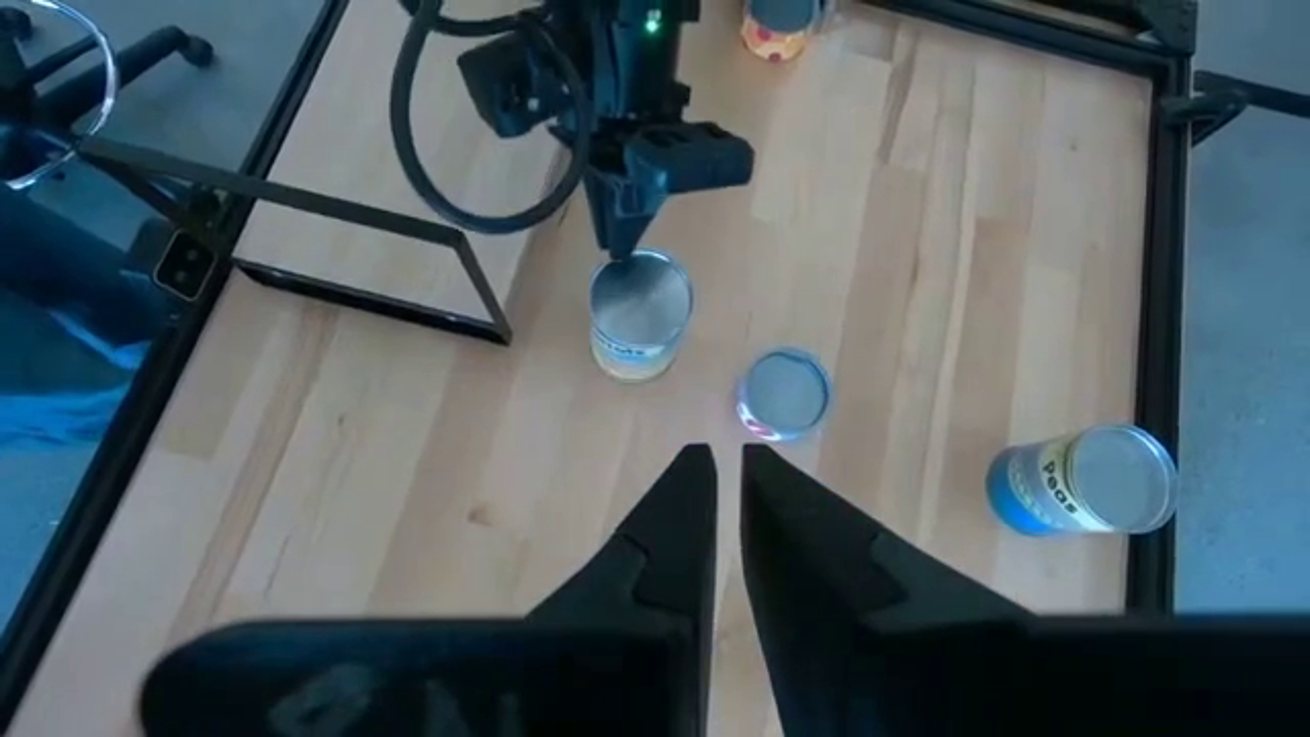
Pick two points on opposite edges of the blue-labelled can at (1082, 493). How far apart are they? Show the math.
Physical size ≈ 6.5 cm
Opposite edges: (1082, 432), (1082, 533)
Apparent size = 533 − 432 = 101 px
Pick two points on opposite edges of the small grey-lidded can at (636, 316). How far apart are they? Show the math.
Physical size ≈ 6.1 cm
Opposite edges: (590, 316), (688, 316)
Apparent size = 688 − 590 = 98 px
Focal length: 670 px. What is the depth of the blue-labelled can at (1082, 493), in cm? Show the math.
Distance = focal length × physical size / apparent size = 670 × 6.5 / 101 = 43.1 cm
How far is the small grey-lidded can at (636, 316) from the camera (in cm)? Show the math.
Distance = focal length × physical size / apparent size = 670 × 6.1 / 98 = 41.7 cm
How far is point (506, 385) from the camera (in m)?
0.50
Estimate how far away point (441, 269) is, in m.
0.47
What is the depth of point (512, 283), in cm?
47.9
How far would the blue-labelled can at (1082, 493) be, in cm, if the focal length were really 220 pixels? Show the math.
Distance = focal length × physical size / apparent size = 220 × 6.5 / 101 = 14.2 cm
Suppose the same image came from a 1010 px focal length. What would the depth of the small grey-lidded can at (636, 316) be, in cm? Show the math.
Distance = focal length × physical size / apparent size = 1010 × 6.1 / 98 = 62.9 cm
